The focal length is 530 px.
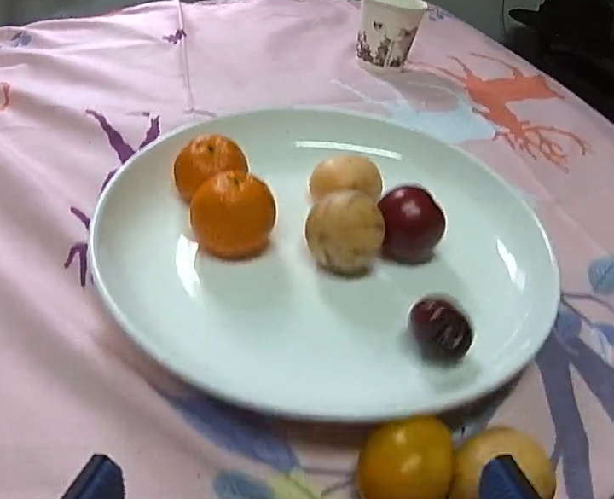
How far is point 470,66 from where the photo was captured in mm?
562

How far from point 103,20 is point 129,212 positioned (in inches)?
18.72

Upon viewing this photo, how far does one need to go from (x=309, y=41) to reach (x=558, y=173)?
12.96 inches

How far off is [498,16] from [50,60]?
1235 millimetres

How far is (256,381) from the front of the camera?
224 mm

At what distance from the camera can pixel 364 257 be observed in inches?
10.89

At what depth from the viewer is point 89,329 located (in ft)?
0.796

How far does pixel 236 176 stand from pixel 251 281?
5.7 cm

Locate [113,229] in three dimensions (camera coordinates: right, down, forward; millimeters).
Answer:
(-103, -13, 268)

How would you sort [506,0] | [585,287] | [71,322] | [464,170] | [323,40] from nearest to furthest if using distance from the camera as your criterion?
[71,322] → [585,287] → [464,170] → [323,40] → [506,0]

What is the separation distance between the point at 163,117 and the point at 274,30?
26.2 cm

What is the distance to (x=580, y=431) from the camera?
8.85 inches

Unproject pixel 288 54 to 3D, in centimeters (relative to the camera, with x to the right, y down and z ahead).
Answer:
(-1.9, -21.7, 55.3)

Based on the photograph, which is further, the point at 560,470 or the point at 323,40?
the point at 323,40

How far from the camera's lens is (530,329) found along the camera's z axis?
0.238 m

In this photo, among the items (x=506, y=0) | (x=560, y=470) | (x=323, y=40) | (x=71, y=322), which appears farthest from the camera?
(x=506, y=0)

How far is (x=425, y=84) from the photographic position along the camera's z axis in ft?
1.694

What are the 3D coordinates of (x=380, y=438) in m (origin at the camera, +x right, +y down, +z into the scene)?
(0.028, 0.070, 0.186)

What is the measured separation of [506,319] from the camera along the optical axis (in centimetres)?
26.4

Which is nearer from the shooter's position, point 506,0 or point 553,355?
point 553,355

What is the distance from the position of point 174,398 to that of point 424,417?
0.106 m

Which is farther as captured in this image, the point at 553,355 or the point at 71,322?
the point at 553,355

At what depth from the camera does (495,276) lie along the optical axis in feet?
0.960
